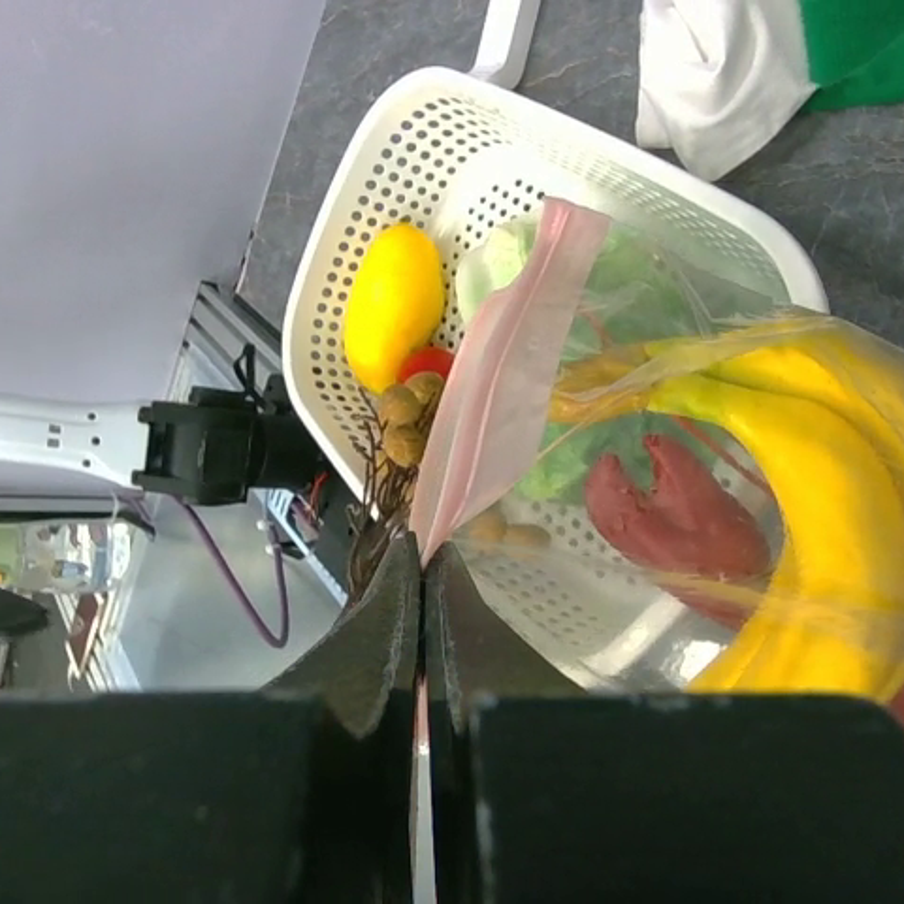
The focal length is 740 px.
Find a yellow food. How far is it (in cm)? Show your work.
Position in the image: (394, 309)
Edges: (360, 382), (425, 236)
Apparent size = sqrt((425 - 360)^2 + (382 - 236)^2) = 160 px
True size ≈ 11.2 cm
Depth = focal length * true size / apparent size = 740 * 11.2 / 160 = 51.8 cm
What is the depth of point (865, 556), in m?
0.20
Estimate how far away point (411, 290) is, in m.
0.50
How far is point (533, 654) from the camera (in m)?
0.09
